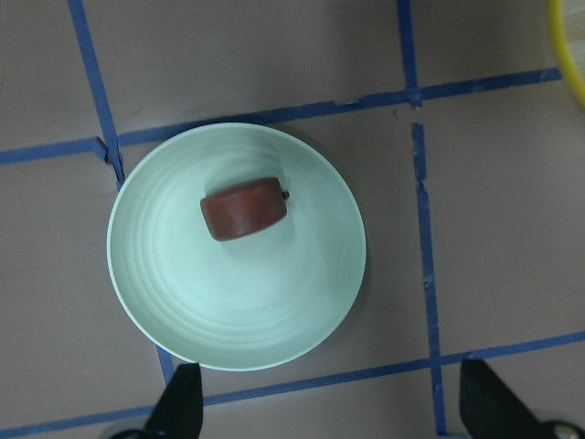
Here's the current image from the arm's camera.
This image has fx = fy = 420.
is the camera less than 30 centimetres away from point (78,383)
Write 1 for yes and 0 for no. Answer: 0
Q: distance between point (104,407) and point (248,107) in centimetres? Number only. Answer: 29.5
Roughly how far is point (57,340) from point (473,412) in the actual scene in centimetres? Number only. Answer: 34.9
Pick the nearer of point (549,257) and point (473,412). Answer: point (473,412)
